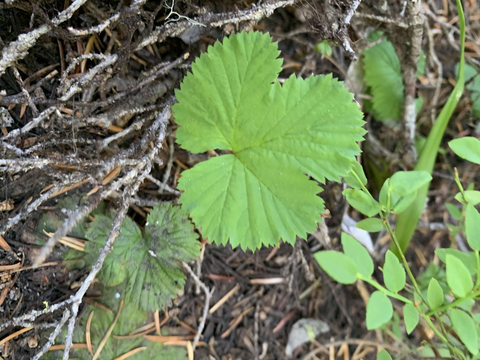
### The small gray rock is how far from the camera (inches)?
about 6.4 inches

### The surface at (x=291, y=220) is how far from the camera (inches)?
about 4.7 inches

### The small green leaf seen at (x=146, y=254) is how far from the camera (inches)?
about 5.2 inches

